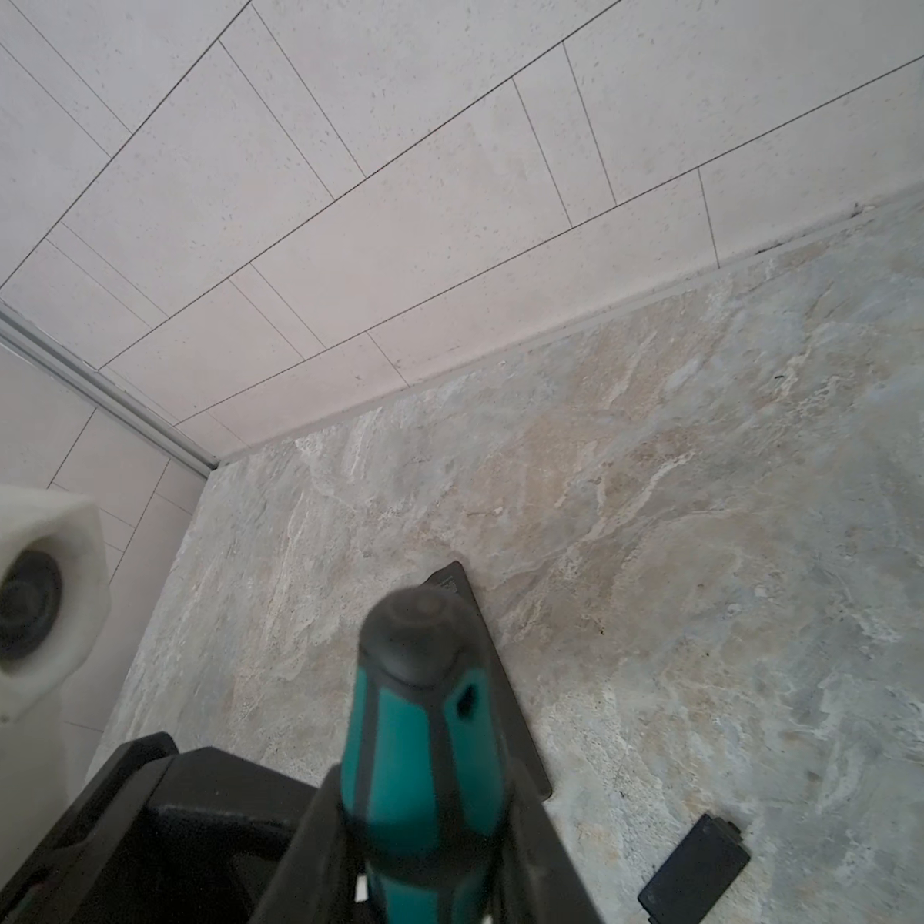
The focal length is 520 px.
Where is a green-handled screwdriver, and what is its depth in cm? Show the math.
Pixel: (426, 794)
Endpoints: (343, 754), (502, 754)
Size in the image = 502 - 343 = 159 px
Actual size ≈ 2.2 cm
Distance from the camera = focal length * actual size / size in the image = 520 * 2.2 / 159 = 7.2 cm
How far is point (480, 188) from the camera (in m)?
0.444
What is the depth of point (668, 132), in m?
0.385
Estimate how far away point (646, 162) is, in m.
0.404
